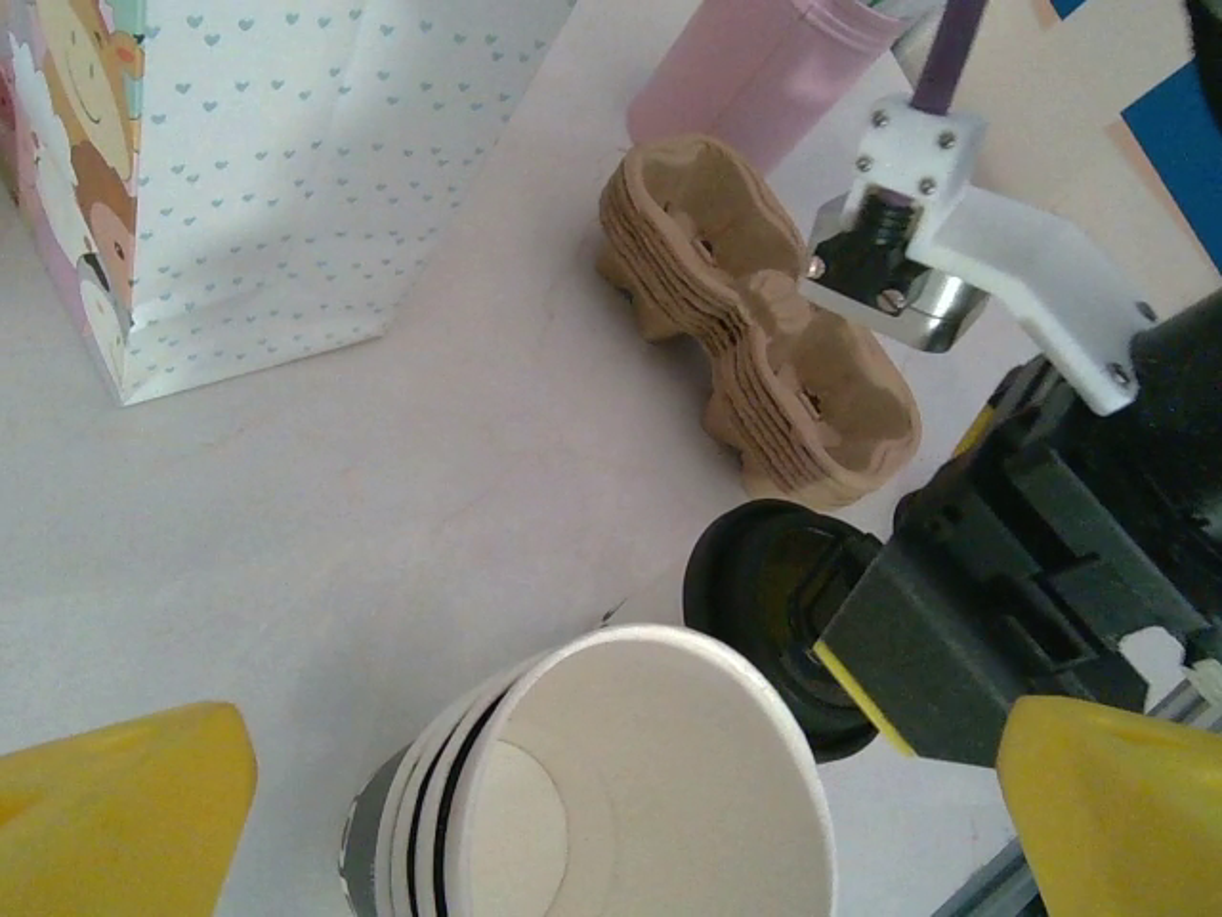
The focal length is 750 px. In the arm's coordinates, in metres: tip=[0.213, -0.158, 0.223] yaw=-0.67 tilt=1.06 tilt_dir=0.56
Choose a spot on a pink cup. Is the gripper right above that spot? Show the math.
Pink cup: pixel (753, 71)
Spot straight below the gripper: (441, 789)
Error right in the picture ≈ 0.155 m
Error up in the picture ≈ 0.391 m
Picture right, in the arm's axes = (cos(yaw), sin(yaw)) = (cos(-0.67), sin(-0.67)) = (0.784, -0.621)
Picture up, in the arm's axes = (-sin(yaw), cos(yaw)) = (0.621, 0.784)
Move = error right × picture right + error up × picture up = 0.155 × (0.784, -0.621) + 0.391 × (0.621, 0.784) = (0.364, 0.210) m
New position = tip + move = (0.213, -0.158) + (0.364, 0.210) = (0.577, 0.052) m
Distance to move = √(0.364² + 0.210²) = 0.420 m
Lined up (within 0.02 m)? 0.420 ≥ 0.02, so no
